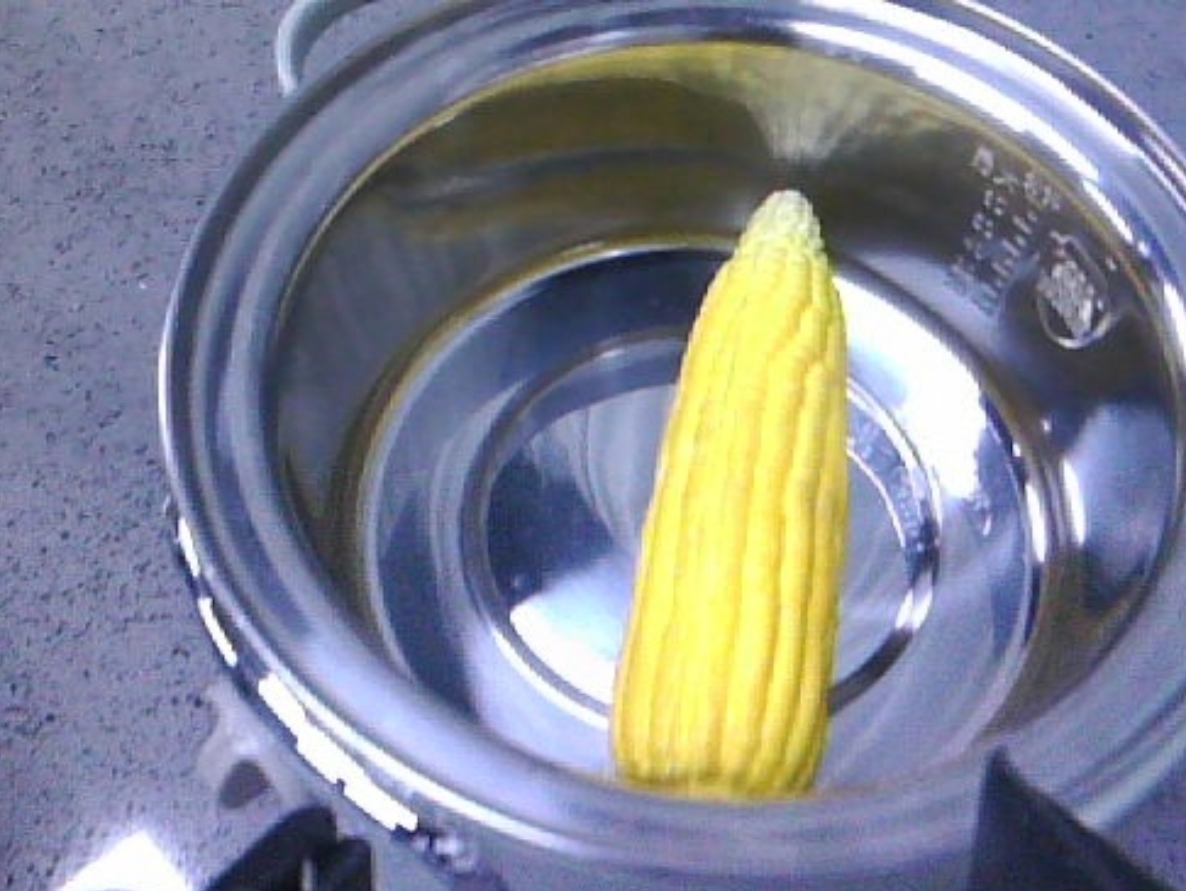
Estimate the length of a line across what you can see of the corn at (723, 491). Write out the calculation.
Physical span: about 4.6 cm
Opposite edges: (656, 485), (846, 504)
Apparent span = sqrt((846 - 656)^2 + (504 - 485)^2) = 191 px
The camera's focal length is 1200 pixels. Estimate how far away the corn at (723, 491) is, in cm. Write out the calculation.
Distance = focal length * physical span / apparent span = 1200 * 4.6 / 191 = 28.9 cm
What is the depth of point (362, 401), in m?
0.313
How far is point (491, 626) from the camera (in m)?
0.329
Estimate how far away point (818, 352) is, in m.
0.301
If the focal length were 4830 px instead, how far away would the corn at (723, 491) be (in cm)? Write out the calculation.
Distance = focal length * physical span / apparent span = 4830 * 4.6 / 191 = 116.3 cm
